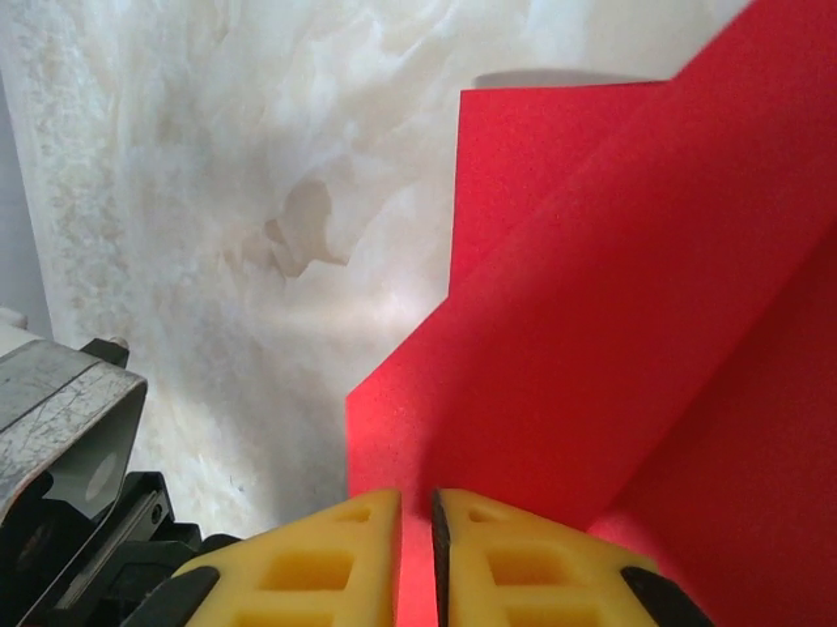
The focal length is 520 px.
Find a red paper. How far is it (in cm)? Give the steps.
Location: (559, 362)
Endpoints: (514, 230), (706, 383)
Apparent span = sqrt((706 - 514)^2 + (383 - 230)^2) = 246 px
Actual span: about 3.8 cm
Distance = focal length * actual span / apparent span = 520 * 3.8 / 246 = 8.0 cm
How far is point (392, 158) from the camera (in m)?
0.122
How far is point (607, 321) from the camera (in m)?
0.082
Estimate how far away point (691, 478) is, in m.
0.086
